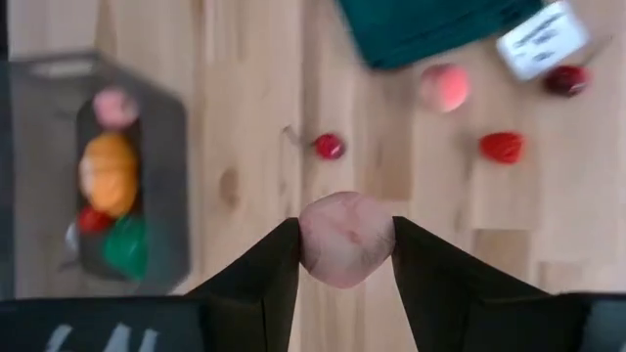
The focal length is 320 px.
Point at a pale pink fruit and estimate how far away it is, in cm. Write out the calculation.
Position in the image: (345, 237)
Opposite edges: (344, 191), (351, 287)
Span in the image = sqrt((351 - 344)^2 + (287 - 191)^2) = 96 px
Real span ≈ 3.0 cm
Distance = focal length * real span / span in the image = 320 * 3.0 / 96 = 10.0 cm
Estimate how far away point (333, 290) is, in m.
0.258
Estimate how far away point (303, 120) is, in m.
0.260
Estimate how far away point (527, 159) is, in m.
0.224
